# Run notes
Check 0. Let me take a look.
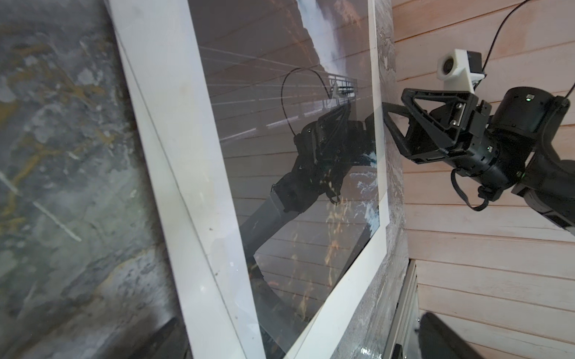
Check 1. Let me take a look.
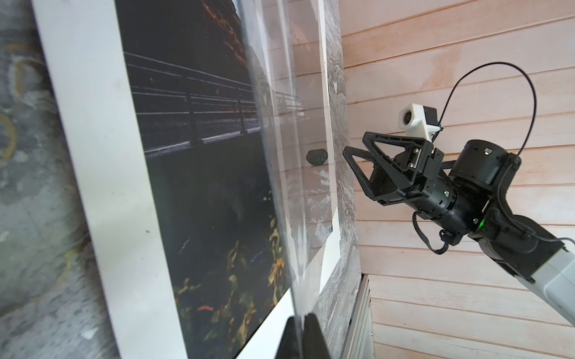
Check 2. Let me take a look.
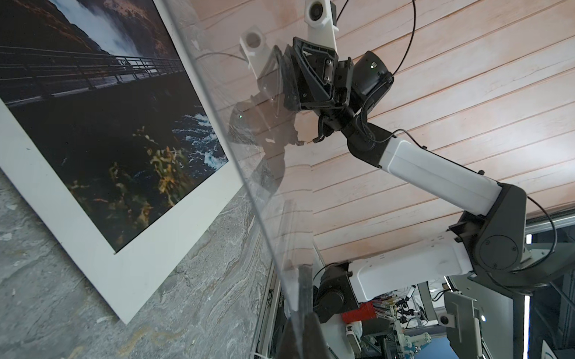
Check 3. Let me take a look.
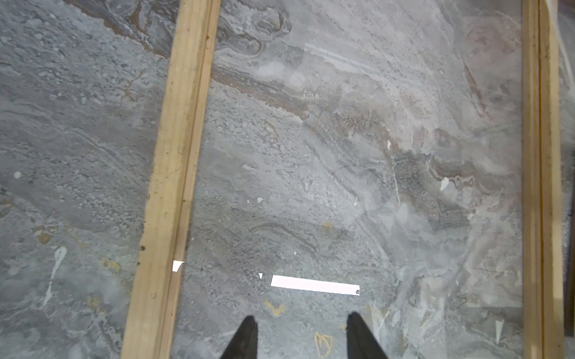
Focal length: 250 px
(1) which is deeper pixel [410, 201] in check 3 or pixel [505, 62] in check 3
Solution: pixel [505, 62] in check 3
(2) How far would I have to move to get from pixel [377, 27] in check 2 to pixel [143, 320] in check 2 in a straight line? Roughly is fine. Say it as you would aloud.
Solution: sixty-four centimetres
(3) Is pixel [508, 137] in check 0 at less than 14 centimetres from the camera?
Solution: no
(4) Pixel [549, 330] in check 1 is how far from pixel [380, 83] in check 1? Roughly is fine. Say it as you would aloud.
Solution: fifty-nine centimetres
